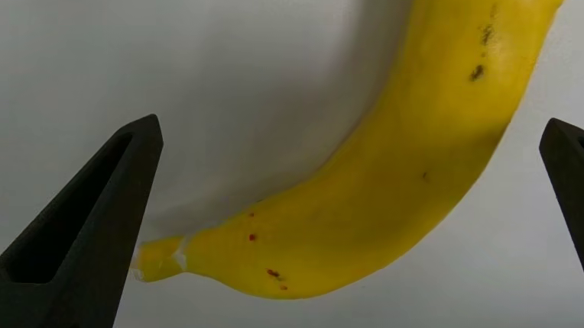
Input: what is distance of pixel (230, 6) to the camera
A. 14.8 centimeters B. 7.2 centimeters C. 30.5 centimeters
Output: A. 14.8 centimeters
Input: Which one is more in the foreground, pixel (429, 159) or pixel (8, 242)?
A. pixel (429, 159) B. pixel (8, 242)
Output: A. pixel (429, 159)
Input: Tell me how far into the scene pixel (570, 283) sits, measured from the camera.
A. 74.1 centimeters B. 143.4 centimeters C. 38.3 centimeters D. 19.8 centimeters
Output: D. 19.8 centimeters
Input: What is the distance between the camera and pixel (463, 135)?
A. 22.9 centimeters B. 12.2 centimeters
Output: B. 12.2 centimeters
Input: Measure the straight-line distance from pixel (506, 120) to pixel (463, 135).
Output: 1.1 centimeters
Input: I want the one farther from the camera, pixel (506, 120) or pixel (206, 284).
A. pixel (506, 120) B. pixel (206, 284)
Output: B. pixel (206, 284)
Input: Estimate how far pixel (206, 284) lies from pixel (230, 6) in the physical scene.
A. 11.3 centimeters B. 5.4 centimeters C. 7.8 centimeters D. 3.7 centimeters
Output: A. 11.3 centimeters
